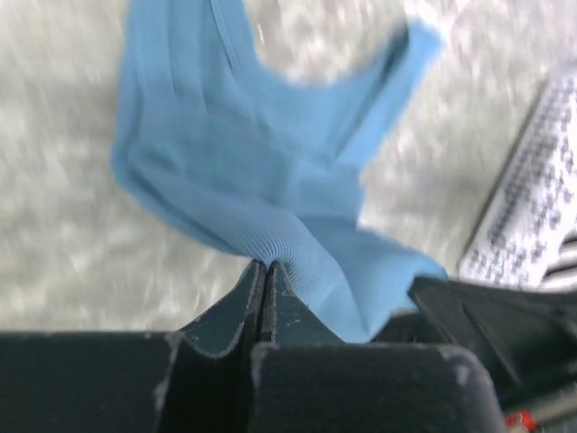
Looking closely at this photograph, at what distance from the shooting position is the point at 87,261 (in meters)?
0.239

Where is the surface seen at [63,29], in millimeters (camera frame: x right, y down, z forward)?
(-113, -93, 188)

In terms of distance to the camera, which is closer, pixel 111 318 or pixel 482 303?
pixel 482 303

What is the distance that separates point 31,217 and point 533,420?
29.1cm

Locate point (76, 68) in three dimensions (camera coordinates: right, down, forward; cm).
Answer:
(-11.1, -7.8, 19.7)

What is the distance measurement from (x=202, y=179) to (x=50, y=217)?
0.091 m

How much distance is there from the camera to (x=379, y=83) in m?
0.309

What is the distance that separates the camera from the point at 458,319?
0.736 ft

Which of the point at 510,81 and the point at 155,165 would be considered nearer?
the point at 155,165

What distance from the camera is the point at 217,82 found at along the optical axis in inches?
9.39

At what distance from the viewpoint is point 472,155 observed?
43.8 centimetres

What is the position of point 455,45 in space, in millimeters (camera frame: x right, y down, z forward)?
(153, -157, 349)

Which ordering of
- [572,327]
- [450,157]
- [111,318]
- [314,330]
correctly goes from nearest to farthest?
1. [314,330]
2. [572,327]
3. [111,318]
4. [450,157]

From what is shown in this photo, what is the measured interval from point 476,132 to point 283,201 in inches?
10.46

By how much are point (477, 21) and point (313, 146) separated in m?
0.209

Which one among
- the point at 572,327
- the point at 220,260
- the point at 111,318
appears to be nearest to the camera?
the point at 572,327

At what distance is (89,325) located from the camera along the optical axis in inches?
10.15

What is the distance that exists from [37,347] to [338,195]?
0.981 ft

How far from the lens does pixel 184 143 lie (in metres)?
0.236

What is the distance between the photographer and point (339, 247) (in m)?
0.236

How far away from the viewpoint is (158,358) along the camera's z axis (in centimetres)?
3.2

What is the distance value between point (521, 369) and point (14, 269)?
29.4 centimetres

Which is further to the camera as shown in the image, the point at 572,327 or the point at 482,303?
the point at 482,303
